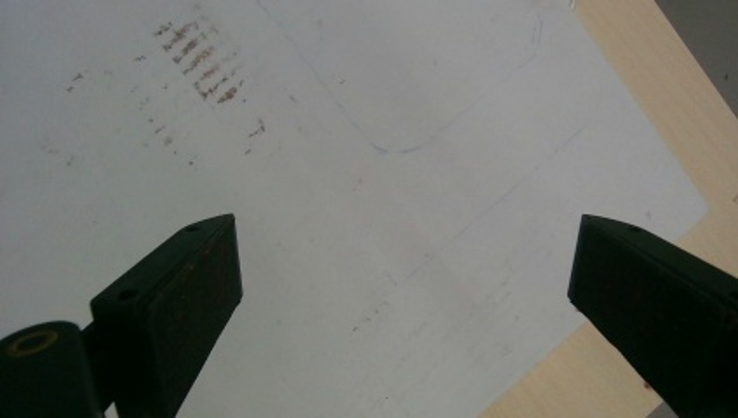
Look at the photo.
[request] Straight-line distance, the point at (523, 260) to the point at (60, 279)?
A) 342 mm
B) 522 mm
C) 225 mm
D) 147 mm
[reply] A) 342 mm
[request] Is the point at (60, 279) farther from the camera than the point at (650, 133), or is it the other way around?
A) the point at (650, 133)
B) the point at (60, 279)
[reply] A) the point at (650, 133)
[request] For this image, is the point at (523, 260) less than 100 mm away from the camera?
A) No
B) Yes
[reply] A) No
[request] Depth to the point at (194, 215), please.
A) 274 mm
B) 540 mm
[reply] A) 274 mm
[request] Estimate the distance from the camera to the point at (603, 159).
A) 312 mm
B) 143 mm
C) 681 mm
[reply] A) 312 mm
